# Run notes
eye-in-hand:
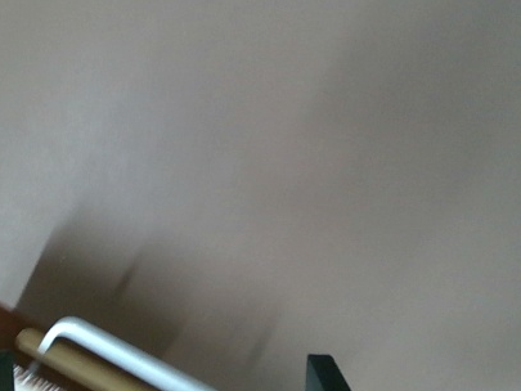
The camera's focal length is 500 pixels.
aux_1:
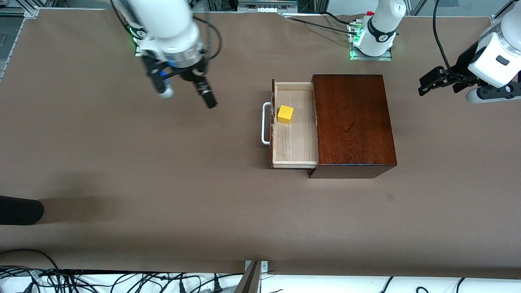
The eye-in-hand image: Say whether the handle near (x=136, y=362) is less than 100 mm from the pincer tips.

no

